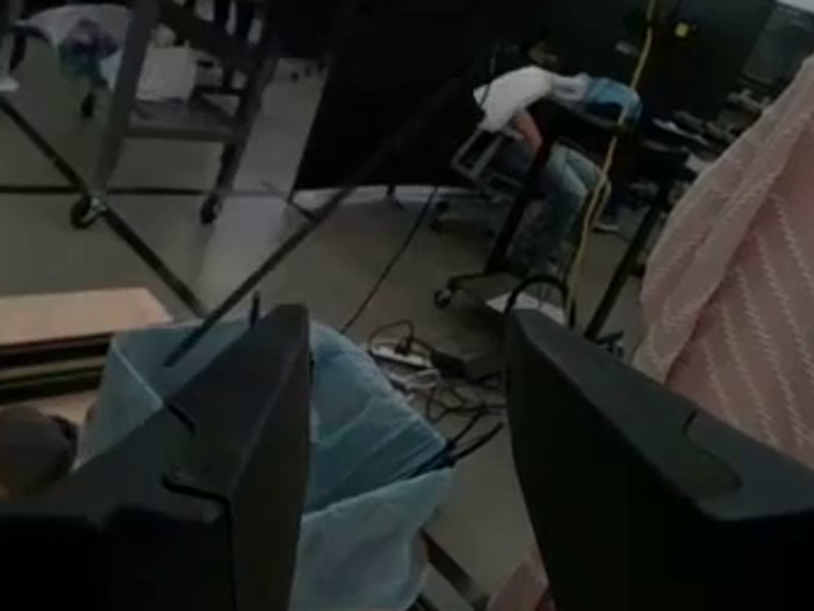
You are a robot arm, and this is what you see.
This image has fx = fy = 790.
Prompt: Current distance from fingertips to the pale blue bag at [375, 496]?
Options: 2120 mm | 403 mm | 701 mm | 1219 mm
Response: 403 mm

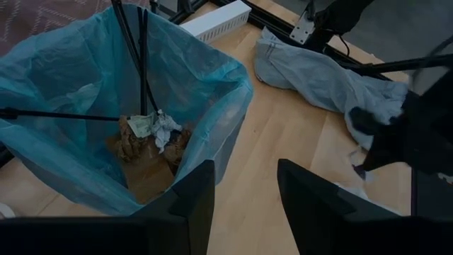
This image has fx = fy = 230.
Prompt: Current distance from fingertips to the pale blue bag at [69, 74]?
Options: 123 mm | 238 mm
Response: 238 mm

